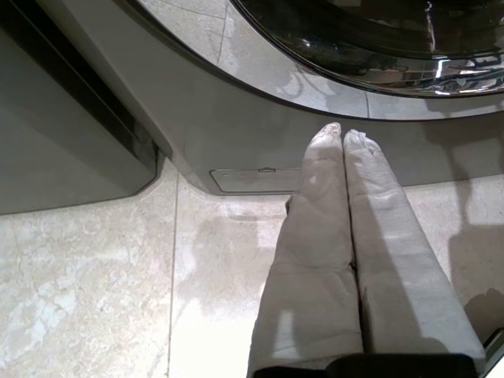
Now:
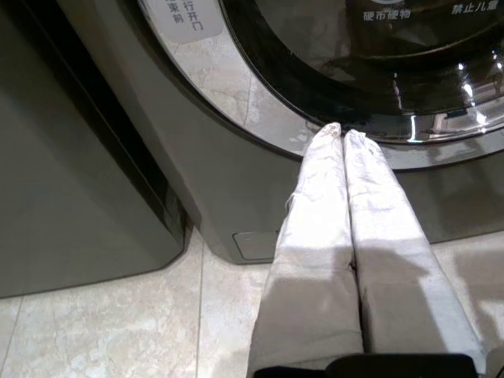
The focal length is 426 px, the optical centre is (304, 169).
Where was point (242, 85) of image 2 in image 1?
[214, 11]
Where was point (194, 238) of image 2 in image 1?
[167, 164]
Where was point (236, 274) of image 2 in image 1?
[213, 205]
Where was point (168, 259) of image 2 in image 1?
[139, 186]
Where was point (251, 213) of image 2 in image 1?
[229, 152]
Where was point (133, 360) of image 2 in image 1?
[104, 290]
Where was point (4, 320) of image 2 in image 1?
out of view
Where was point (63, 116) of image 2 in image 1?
out of view
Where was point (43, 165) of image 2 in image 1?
out of view
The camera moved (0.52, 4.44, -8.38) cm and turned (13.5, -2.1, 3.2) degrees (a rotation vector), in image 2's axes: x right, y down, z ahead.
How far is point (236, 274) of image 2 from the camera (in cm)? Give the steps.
Match in image 1: (213, 205)
Lens distortion: small
Without the rotation = (213, 205) rotated by (-13.5, 2.1, -3.2) degrees = (230, 314)
Disparity in y = 314 - 274 = 40 px
Pixels from centre = 314 - 169 = 145 px
Depth = (focal length × move down - pixels from centre × move ahead) / disparity = (426 × 4.44 - 145 × (-8.38)) / 40 = (1891.44 - (-1215.1)) / 40 = 3106.54 / 40 = 77.7 cm
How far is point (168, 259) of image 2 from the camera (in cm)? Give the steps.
Match in image 1: (139, 186)
Lens distortion: small
Without the rotation = (139, 186) rotated by (-13.5, 2.1, -3.2) degrees = (155, 298)
Disparity in y = 298 - 259 = 39 px
Pixels from centre = 298 - 169 = 129 px
Depth = (focal length × move down - pixels from centre × move ahead) / disparity = (426 × 4.44 - 129 × (-8.38)) / 39 = (1891.44 - (-1081.02)) / 39 = 2972.46 / 39 = 76.2 cm
